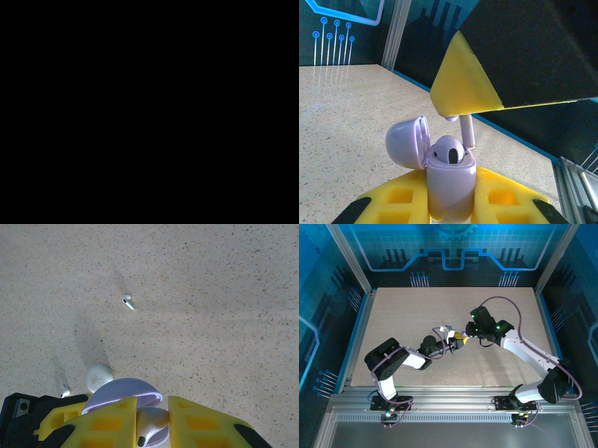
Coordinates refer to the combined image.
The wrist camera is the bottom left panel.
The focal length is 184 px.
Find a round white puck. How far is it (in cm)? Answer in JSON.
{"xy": [99, 377], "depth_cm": 29.9}
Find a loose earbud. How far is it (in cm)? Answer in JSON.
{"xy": [127, 301], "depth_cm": 31.2}
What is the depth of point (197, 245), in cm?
29.6
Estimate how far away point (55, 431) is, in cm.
6.0
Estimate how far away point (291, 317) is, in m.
0.238
